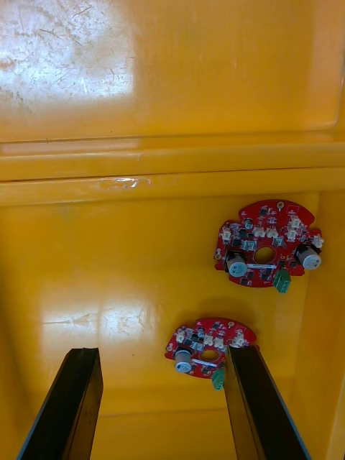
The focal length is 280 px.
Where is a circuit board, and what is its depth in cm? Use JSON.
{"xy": [282, 228], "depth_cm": 24.0}
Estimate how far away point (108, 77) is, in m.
0.212
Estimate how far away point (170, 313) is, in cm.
28.1
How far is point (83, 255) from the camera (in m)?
0.258
